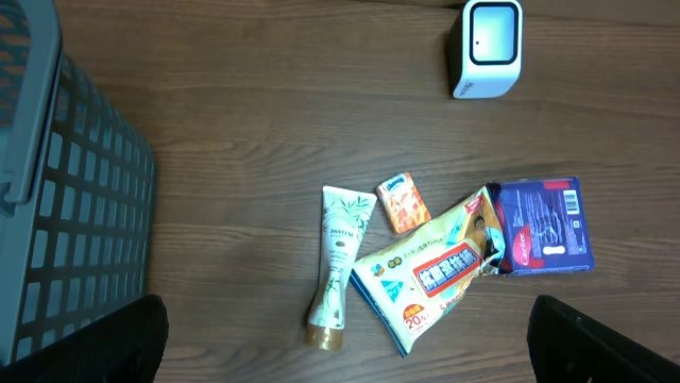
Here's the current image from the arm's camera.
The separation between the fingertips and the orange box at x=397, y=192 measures 40.0 cm.
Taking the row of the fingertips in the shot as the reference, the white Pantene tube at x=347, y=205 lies above it.
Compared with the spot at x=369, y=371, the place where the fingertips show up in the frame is higher.
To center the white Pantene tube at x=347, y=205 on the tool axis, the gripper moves 0.9 cm right and 15.8 cm down.
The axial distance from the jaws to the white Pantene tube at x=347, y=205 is 35.7 cm.
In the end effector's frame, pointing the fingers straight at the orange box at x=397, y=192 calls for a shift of 7.9 cm right and 14.0 cm down.
